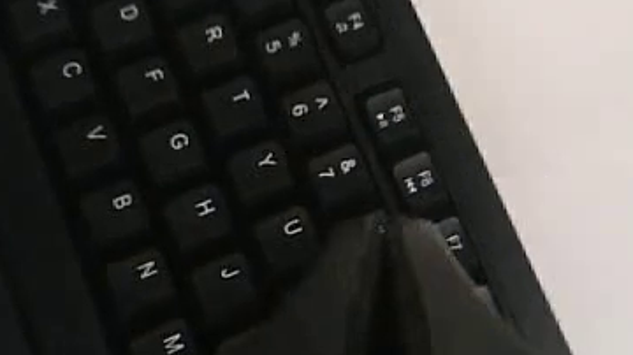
Is the key at x=196, y=217 left or right of the robot hand? Reply in plain English. Left.
Would you say the keyboard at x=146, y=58 is left or right of the gripper? Reply in plain English. The keyboard? left.
What's the approach-axis offset to the keyboard from the fingertips? (in mm) Roughly is fine. Reply in plain English. That'd be 119 mm.
What is the distance between the camera and the key at x=196, y=217? (in mm) Roughly is fine. Reply in plain English. 223 mm.
